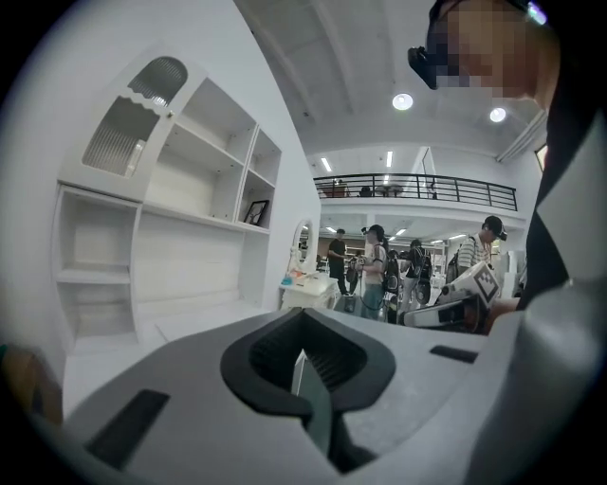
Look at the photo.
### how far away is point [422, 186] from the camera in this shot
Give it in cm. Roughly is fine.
Roughly 381 cm from the viewpoint.

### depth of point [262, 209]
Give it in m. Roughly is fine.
Looks like 0.91 m.

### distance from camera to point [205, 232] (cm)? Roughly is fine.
That's 75 cm.

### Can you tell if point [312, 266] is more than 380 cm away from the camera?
No

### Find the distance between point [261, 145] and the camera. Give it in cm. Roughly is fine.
Approximately 90 cm.

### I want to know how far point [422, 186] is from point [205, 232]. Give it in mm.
5803 mm or so.

